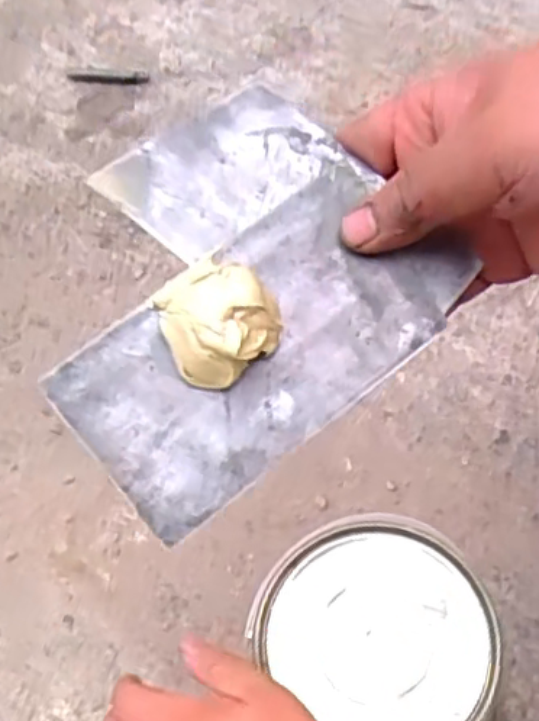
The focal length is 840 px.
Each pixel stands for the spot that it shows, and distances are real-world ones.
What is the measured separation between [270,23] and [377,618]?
2.234 ft

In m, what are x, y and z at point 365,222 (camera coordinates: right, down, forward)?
(0.035, -0.049, 0.308)

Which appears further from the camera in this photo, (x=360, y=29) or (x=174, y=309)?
(x=360, y=29)

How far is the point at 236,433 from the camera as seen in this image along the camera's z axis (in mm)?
294

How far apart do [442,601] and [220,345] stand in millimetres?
321

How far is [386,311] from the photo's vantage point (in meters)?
0.311

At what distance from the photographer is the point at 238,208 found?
318 millimetres

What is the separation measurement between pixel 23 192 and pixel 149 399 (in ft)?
2.114

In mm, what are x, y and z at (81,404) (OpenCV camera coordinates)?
(-65, 15, 295)

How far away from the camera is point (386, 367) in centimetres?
30.4

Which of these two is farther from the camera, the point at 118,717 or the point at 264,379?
the point at 118,717

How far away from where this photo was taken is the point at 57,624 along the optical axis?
2.284 ft

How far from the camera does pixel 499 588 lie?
0.680 m

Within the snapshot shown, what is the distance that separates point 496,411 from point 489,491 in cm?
7.4

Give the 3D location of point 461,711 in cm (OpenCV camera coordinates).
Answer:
(11.6, 21.3, 49.4)

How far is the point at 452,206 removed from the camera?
0.285 meters

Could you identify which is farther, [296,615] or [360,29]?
[360,29]

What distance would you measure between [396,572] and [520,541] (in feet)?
0.673

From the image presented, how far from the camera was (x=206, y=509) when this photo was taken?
28.8 cm

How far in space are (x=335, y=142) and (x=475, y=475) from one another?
46.5 centimetres

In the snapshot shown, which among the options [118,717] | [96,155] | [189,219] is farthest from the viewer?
[96,155]

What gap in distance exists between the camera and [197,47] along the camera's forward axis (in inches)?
36.87

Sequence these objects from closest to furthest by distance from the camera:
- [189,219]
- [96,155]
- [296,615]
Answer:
[189,219], [296,615], [96,155]
